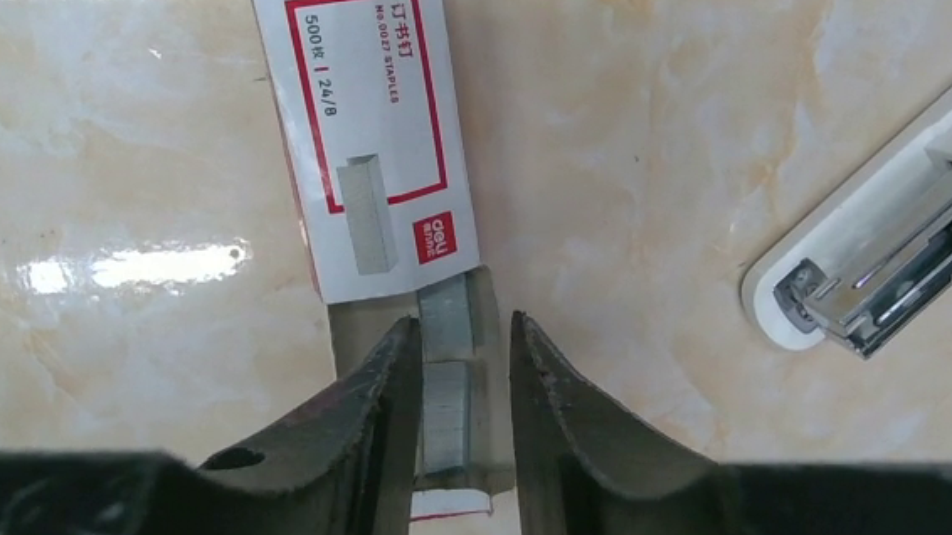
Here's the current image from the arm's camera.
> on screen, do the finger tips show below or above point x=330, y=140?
Below
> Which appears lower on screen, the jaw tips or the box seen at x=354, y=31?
The jaw tips
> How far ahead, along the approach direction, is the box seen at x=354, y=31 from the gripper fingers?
Around 3.4 centimeters
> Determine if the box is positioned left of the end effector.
Yes
